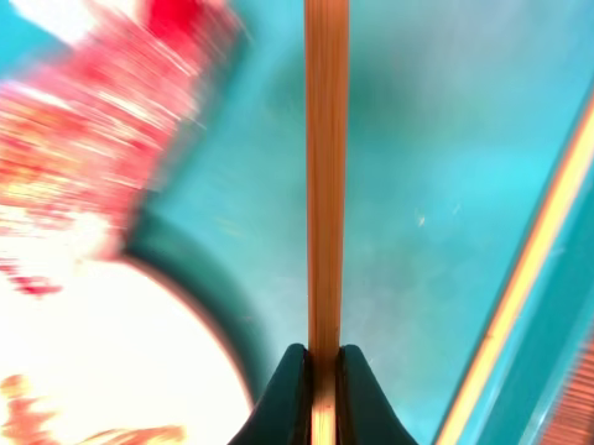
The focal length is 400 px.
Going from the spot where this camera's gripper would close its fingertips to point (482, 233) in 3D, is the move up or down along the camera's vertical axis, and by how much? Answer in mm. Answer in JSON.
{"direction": "up", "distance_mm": 30}

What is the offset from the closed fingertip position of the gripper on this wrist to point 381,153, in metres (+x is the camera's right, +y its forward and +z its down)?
(0.026, 0.054, -0.060)

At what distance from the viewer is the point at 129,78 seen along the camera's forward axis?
0.136 meters

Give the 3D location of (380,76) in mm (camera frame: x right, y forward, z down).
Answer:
(30, 141, -52)

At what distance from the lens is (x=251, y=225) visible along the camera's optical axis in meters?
0.167

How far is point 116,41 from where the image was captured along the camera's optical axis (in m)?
0.133

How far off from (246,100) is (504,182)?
0.101m

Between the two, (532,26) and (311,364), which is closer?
(311,364)

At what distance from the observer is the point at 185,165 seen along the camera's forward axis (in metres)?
0.163

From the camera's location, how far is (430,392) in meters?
0.176

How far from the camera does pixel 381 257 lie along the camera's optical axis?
161 millimetres

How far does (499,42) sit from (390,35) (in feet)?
0.121

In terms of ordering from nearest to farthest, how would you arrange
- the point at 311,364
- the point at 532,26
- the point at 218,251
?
the point at 311,364, the point at 532,26, the point at 218,251

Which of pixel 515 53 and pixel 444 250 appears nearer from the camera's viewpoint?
pixel 515 53

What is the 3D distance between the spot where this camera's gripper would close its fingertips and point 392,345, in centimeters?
8.8

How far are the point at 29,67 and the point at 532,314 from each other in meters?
0.219

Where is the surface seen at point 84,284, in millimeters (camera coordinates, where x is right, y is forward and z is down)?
(-86, 169, 26)

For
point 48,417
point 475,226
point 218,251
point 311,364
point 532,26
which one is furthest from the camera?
point 48,417

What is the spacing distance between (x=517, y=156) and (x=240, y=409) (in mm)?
160

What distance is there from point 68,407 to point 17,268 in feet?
0.251

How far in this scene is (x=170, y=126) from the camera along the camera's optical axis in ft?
0.483

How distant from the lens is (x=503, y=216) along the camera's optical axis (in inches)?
5.85

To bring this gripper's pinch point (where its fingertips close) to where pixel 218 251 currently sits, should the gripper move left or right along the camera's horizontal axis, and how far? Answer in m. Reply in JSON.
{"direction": "left", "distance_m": 0.039}

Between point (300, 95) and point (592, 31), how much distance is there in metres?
0.100

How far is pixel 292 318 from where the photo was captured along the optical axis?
0.177 m

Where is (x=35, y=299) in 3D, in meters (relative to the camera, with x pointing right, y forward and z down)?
(-0.109, 0.174, 0.032)

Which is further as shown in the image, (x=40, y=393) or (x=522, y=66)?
(x=40, y=393)
